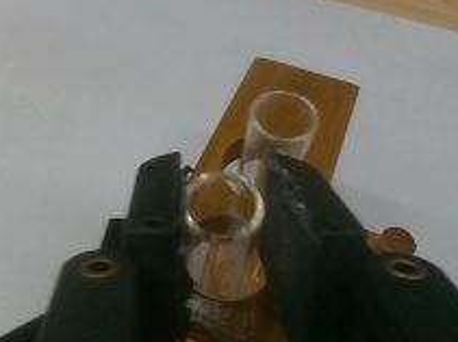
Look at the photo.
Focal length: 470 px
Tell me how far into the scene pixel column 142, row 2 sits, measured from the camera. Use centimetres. Approximately 32.3 cm.
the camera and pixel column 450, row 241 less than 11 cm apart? No.
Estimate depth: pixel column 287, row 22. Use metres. Approximately 0.320 m.
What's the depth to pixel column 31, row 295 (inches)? Approximately 7.2 in.
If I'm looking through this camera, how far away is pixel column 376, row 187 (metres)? Approximately 0.238 m.
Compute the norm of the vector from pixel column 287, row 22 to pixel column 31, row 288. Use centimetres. Approximately 23.3 cm.
